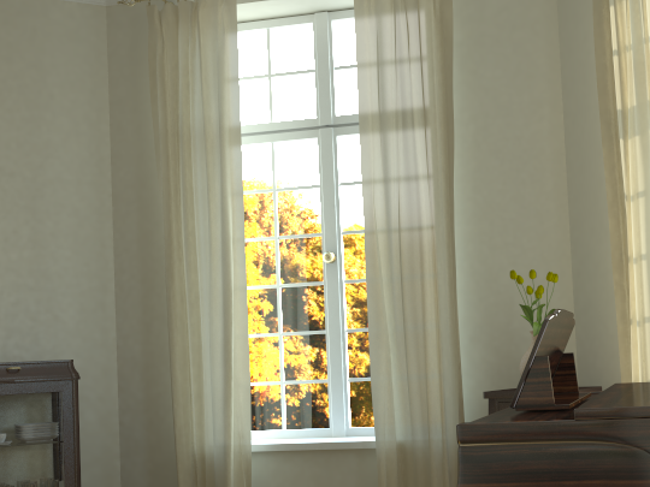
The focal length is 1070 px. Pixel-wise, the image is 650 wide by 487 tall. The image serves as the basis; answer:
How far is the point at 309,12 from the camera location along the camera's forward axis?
21.4ft

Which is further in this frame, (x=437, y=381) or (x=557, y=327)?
(x=437, y=381)

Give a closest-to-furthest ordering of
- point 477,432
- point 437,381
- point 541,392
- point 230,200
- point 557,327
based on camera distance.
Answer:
point 477,432
point 541,392
point 557,327
point 437,381
point 230,200

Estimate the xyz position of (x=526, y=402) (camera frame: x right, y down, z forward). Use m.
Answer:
(0.55, 0.43, 2.86)

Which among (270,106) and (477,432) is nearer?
(477,432)

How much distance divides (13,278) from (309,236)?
5.51 feet

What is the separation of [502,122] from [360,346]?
5.10 feet

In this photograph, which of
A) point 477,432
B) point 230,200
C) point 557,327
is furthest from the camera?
point 230,200

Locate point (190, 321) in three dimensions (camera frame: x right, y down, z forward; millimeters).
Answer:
(-747, 441, 6086)

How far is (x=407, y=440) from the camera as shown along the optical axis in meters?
5.69

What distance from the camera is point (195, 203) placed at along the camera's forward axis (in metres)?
6.16

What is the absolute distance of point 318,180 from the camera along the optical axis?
6430 mm

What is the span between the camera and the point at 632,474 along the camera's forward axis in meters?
2.35

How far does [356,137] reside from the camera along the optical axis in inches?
251

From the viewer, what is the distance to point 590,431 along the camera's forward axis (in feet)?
7.85

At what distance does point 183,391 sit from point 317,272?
1.05m

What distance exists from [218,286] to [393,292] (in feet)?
3.24

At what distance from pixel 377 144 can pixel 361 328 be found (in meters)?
1.11

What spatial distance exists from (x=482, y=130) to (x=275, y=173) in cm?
137

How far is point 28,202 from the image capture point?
20.6 ft

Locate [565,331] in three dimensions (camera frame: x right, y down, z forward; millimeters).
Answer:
(759, 277, 3319)

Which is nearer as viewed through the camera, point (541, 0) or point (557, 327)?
point (557, 327)

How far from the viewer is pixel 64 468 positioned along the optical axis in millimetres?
5664
